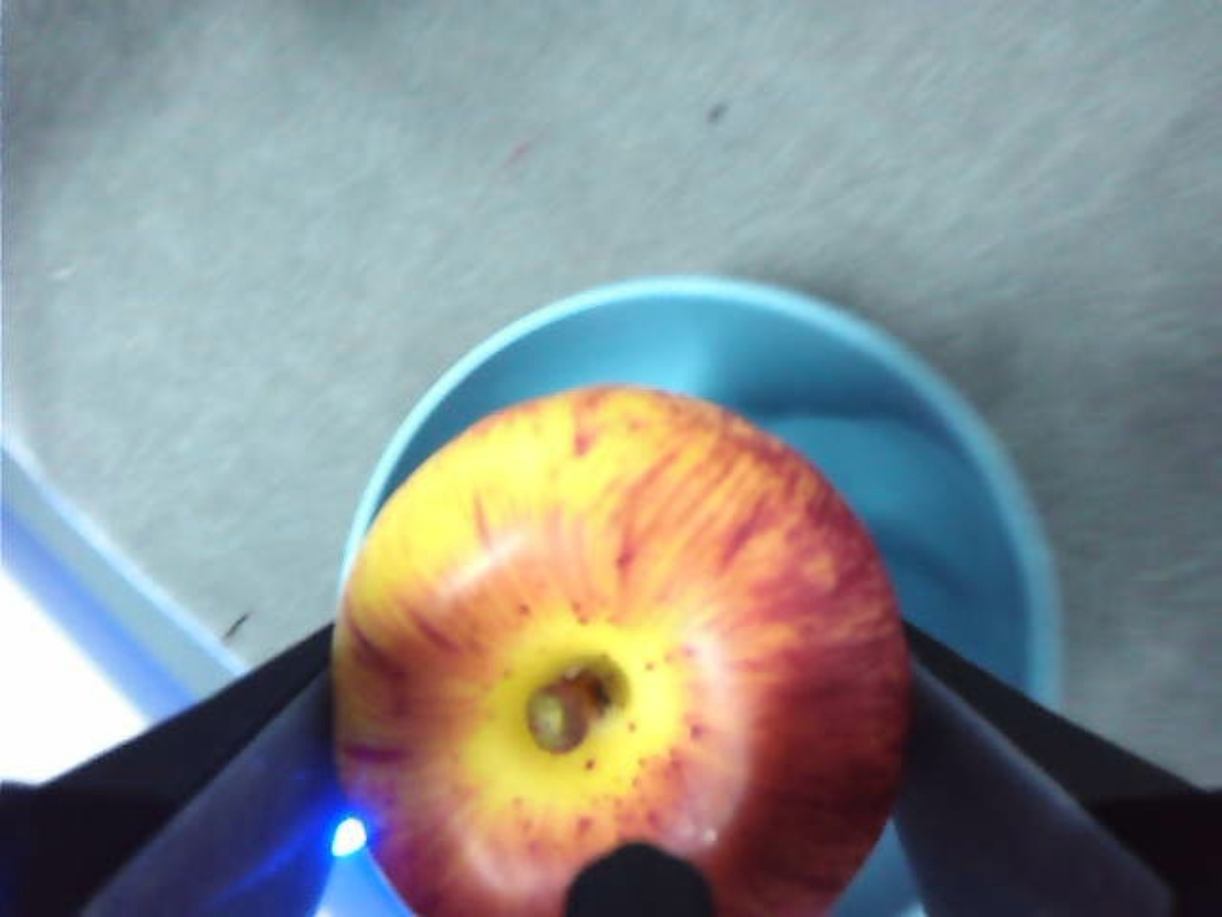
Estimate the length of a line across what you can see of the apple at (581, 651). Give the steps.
True size ~ 6.3 cm
Endpoints: (335, 651), (905, 651)
Size in the image = 905 - 335 = 570 px
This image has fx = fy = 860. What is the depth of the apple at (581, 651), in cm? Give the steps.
Distance = focal length * true size / size in the image = 860 * 6.3 / 570 = 9.5 cm
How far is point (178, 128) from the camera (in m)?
0.231
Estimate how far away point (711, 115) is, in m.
0.208
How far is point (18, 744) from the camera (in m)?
0.226
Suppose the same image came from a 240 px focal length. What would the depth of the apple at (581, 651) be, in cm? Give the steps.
Distance = focal length * true size / size in the image = 240 * 6.3 / 570 = 2.7 cm
